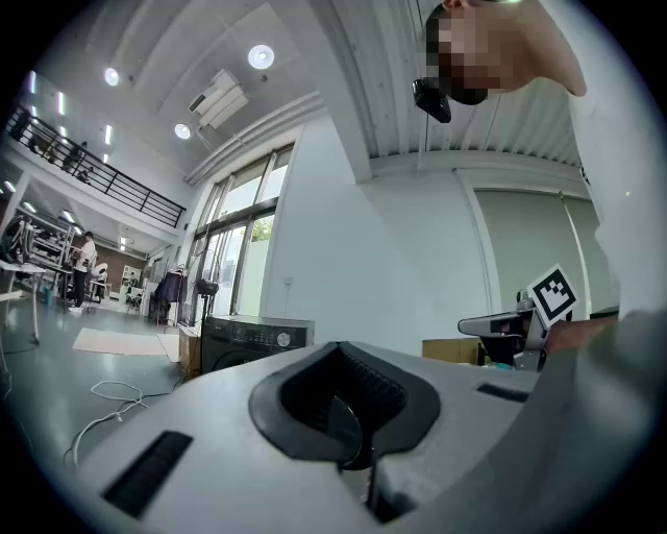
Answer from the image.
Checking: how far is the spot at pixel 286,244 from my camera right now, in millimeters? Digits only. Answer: 1874
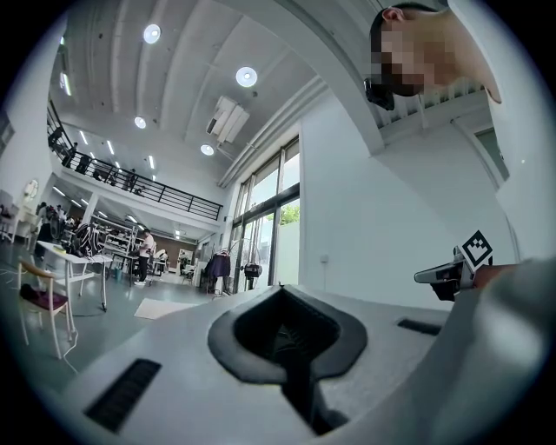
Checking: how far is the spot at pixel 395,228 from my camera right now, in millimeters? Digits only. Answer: 986
